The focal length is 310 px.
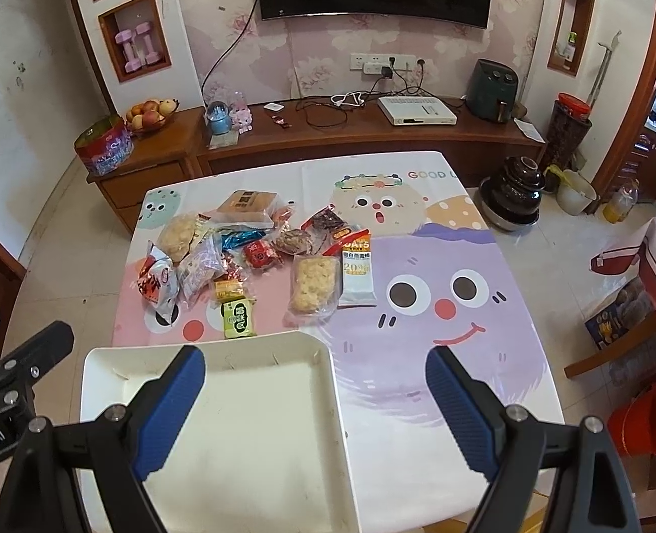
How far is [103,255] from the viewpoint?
132.2 centimetres

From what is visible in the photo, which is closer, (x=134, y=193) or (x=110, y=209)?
(x=134, y=193)

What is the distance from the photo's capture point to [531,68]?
1191 millimetres

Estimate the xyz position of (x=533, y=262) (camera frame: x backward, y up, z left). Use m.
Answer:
(-1.248, 0.015, -0.990)

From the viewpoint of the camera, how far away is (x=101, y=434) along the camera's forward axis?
0.058 metres

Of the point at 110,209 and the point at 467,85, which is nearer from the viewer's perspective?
the point at 467,85

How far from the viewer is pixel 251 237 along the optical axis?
479 millimetres

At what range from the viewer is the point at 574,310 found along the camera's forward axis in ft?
3.601

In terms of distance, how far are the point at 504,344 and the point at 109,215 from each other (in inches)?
77.31

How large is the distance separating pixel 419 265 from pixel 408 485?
314mm

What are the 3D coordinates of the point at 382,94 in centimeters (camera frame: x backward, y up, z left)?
(-138.9, 88.1, -28.6)

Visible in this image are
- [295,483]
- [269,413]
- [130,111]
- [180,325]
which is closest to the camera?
[295,483]

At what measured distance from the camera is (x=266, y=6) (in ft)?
3.022

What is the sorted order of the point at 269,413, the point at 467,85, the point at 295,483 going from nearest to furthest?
the point at 295,483
the point at 269,413
the point at 467,85

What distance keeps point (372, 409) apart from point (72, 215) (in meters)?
2.208

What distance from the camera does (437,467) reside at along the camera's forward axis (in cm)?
29.6

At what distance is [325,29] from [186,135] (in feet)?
2.581

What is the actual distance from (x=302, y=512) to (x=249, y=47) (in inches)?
62.00

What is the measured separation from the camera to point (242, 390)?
356 mm

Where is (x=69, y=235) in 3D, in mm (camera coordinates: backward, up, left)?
(-1432, 195, 1628)

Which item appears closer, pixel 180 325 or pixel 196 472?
pixel 196 472

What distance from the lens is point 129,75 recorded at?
3.238ft

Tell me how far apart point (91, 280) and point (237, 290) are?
1.348 m
